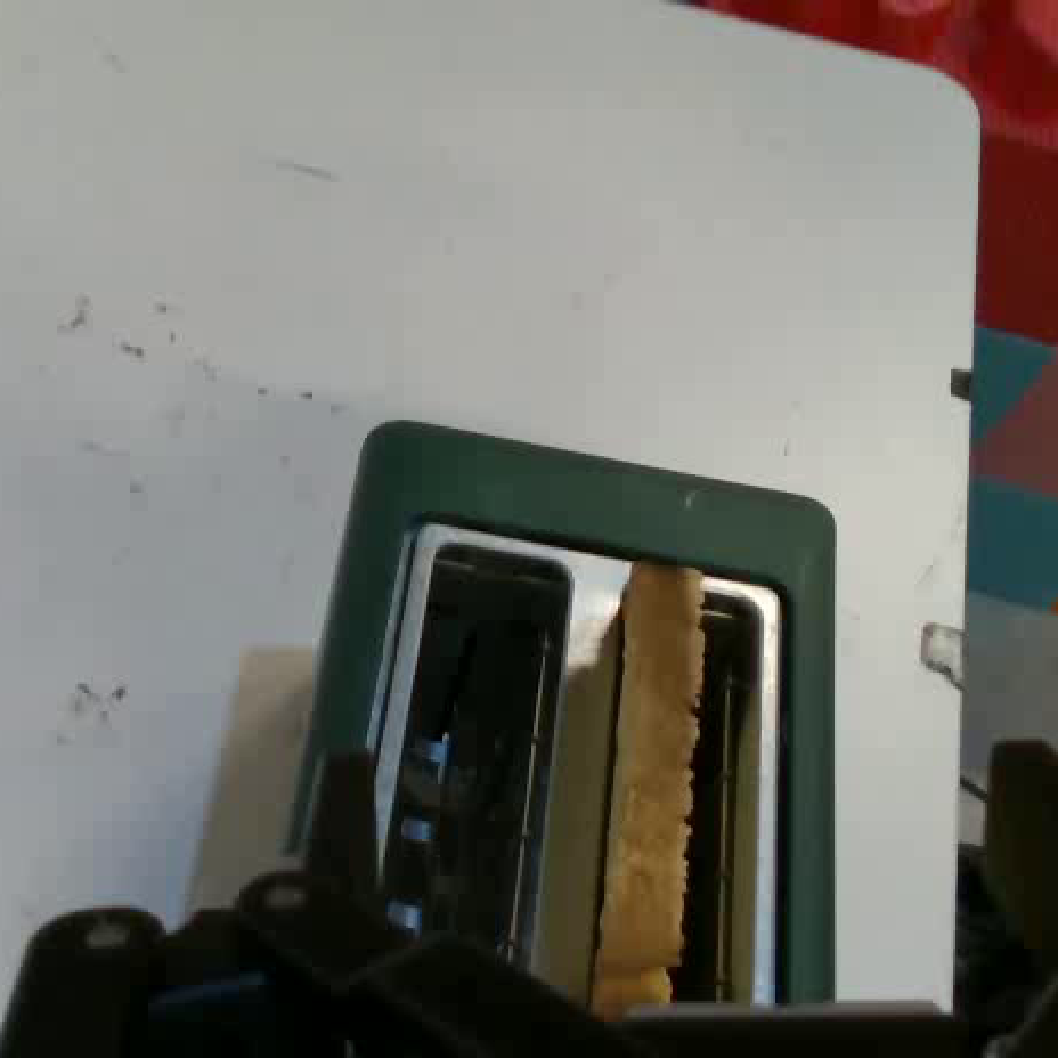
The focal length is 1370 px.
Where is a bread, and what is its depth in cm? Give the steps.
Position in the image: (641, 910)
Endpoints: (612, 788), (690, 794)
Size in the image = √((690 - 612)² + (794 - 788)²) = 78 px
Actual size ≈ 1.6 cm
Depth = focal length · actual size / size in the image = 1370 · 1.6 / 78 = 28.1 cm
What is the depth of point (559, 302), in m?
0.59
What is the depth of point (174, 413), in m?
0.54
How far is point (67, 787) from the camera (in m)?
0.46
